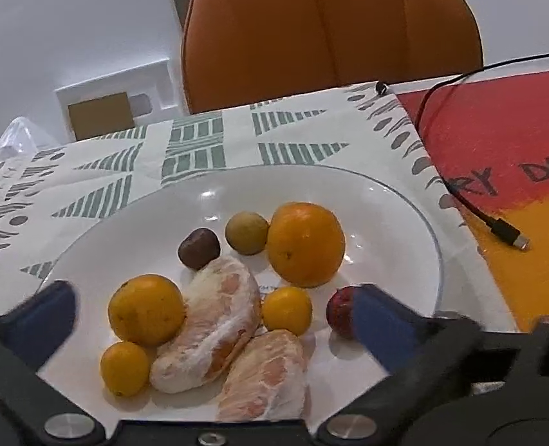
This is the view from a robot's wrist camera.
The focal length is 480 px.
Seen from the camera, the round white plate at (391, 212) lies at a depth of 254 mm.
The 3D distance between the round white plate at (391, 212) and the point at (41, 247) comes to 262 mm.
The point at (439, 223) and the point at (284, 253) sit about 93 mm from each other.
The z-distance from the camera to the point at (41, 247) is 346 mm.
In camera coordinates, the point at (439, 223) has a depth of 266 mm.
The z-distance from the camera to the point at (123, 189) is 405 mm.
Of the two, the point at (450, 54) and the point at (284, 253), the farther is the point at (450, 54).
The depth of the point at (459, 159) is 360 mm.
